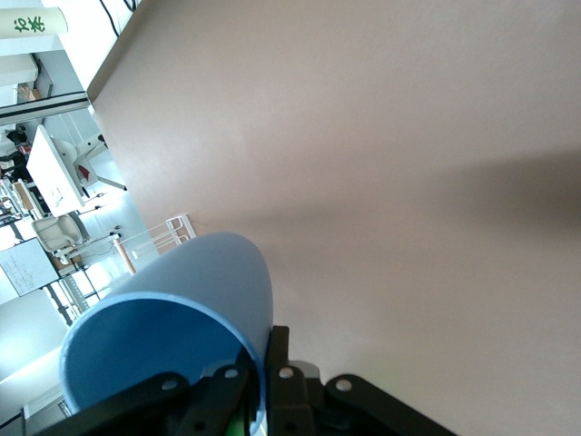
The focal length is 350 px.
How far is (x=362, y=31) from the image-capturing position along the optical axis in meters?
0.38

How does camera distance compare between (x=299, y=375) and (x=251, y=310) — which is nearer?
(x=299, y=375)

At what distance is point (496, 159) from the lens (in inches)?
13.39

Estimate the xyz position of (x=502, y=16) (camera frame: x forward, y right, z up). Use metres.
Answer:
(0.290, 0.175, 0.169)

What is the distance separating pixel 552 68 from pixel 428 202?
173 mm

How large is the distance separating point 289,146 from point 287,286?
0.31 meters

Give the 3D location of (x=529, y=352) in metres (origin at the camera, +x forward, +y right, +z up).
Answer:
(0.401, 0.273, -0.154)

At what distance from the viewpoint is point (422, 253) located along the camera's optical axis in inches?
17.75

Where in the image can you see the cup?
(182, 309)

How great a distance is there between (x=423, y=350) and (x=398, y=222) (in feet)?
0.69

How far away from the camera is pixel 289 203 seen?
60.9 centimetres

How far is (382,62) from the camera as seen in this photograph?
0.38 meters

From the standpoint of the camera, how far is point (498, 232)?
36.9 cm

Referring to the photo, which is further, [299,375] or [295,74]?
[295,74]

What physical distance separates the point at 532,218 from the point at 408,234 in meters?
0.14

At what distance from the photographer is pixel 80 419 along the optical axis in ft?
0.31

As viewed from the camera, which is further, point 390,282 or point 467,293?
point 390,282

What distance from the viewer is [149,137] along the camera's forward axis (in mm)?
919
